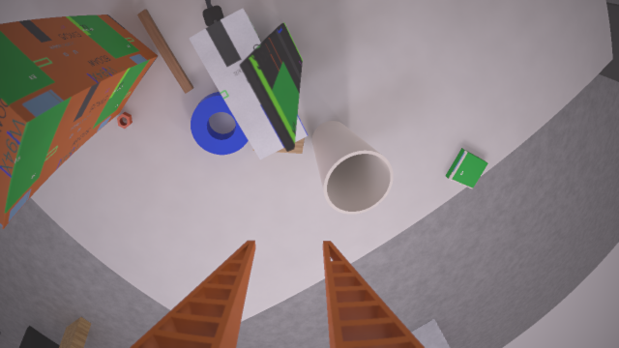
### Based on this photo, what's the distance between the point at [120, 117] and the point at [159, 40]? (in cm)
10

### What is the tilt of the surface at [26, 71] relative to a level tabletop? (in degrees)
90

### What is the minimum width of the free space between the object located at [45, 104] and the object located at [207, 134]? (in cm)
7

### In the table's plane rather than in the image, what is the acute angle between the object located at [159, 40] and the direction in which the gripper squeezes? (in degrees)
64

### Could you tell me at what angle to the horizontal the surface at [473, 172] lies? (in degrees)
0

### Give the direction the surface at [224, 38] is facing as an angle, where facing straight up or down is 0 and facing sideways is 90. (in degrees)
0

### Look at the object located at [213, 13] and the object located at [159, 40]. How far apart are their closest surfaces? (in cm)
5

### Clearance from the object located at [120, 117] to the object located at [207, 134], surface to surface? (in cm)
8

